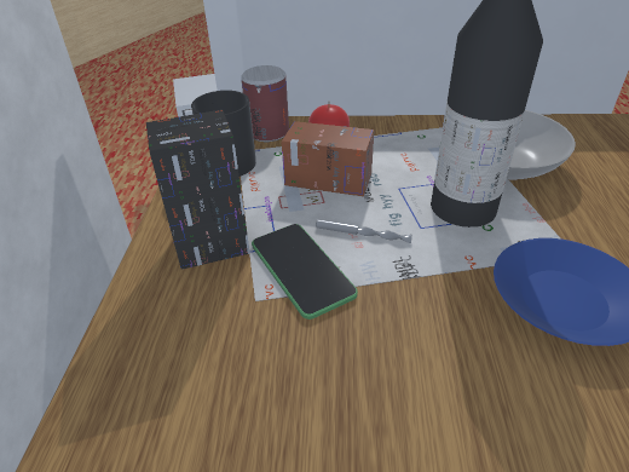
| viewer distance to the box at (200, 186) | 0.534m |
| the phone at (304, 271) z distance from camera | 0.583m |
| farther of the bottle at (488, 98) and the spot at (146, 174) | the spot at (146, 174) |
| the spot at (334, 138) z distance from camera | 0.684m |
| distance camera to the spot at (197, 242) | 0.582m |
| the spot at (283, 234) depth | 0.635m |
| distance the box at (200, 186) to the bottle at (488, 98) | 0.330m |
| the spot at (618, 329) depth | 0.508m |
